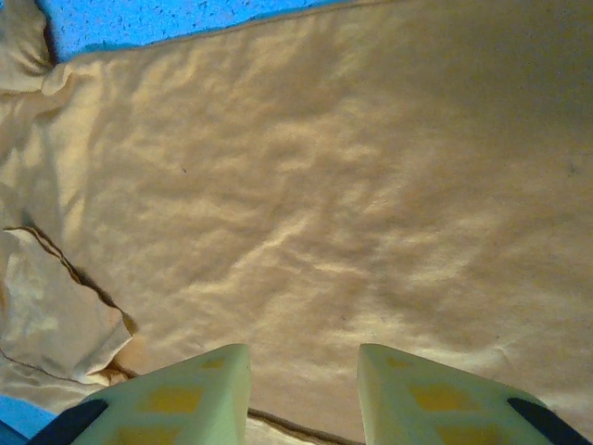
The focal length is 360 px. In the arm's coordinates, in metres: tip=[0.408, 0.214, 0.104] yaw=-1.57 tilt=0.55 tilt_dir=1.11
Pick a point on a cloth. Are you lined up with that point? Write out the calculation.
Cloth: at (303, 187)
Going straight down, the gripper lands at: (394, 262)
Gap right in the image ~ -0.048 m
Gap up in the image ~ 0.033 m
Image right, in the arm's axes = (cos(yaw), sin(yaw)) = (cos(-1.57), sin(-1.57)) = (0.001, -1.000)
Image up, in the arm's axes = (-sin(yaw), cos(yaw)) = (1.000, 0.001)
Move = gap right * image right + gap up * image up = -0.048 * (0.001, -1.000) + 0.033 * (1.000, 0.001) = (0.033, 0.048) m
New position = tip + move = (0.408, 0.214) + (0.033, 0.048) = (0.441, 0.262) m
Distance to move = sqrt(0.033**2 + 0.048**2) = 0.058 m
Lined up (within 0.02 m)? 0.058 >= 0.02, so no
